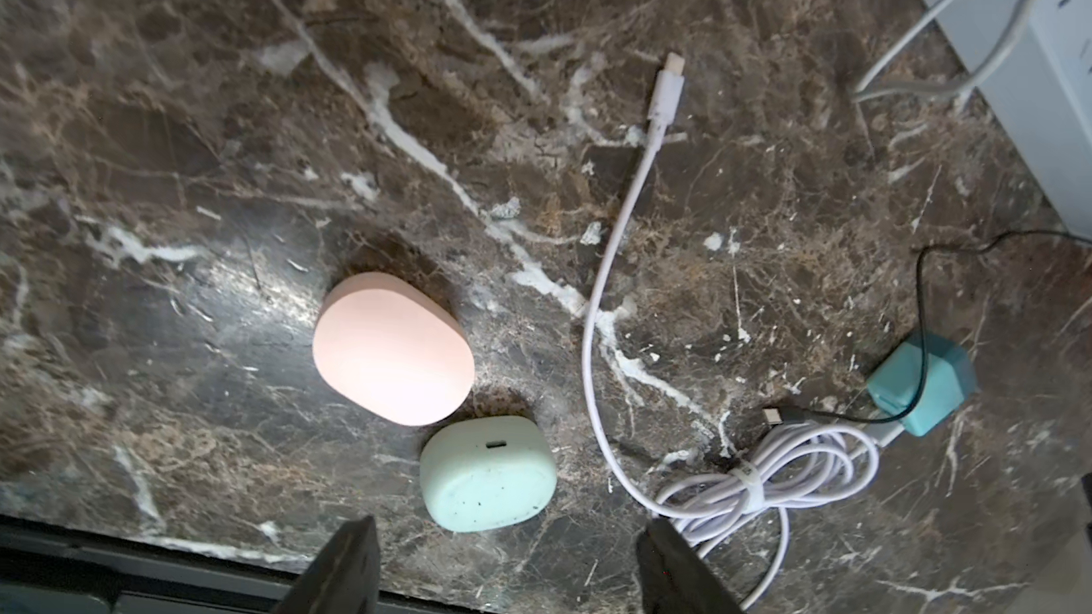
Question: Along the viewing direction, how far away is the mint-green case @ 487,473?
Answer: 17.7 cm

Question: will need to grip the mint-green case @ 487,473, how wide is it
Answer: 5.6 cm

Question: How far is the matte pink case @ 393,350 to the mint-green case @ 487,473?
Answer: 6.4 cm

